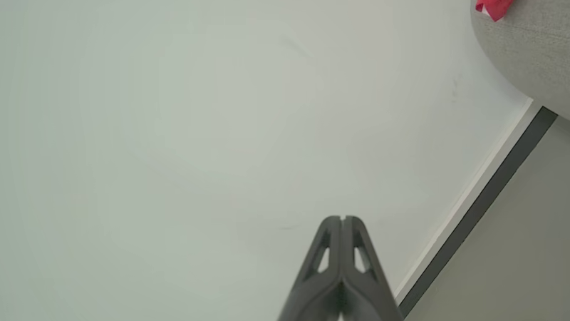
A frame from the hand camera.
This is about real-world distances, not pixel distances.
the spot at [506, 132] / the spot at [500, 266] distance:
25 centimetres
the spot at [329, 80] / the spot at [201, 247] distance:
41 centimetres
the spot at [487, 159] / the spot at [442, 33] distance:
25 centimetres
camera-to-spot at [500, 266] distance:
58 centimetres
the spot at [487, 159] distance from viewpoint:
61 centimetres
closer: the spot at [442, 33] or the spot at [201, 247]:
The spot at [442, 33]
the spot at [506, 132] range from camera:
59 centimetres
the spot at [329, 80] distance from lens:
57 centimetres
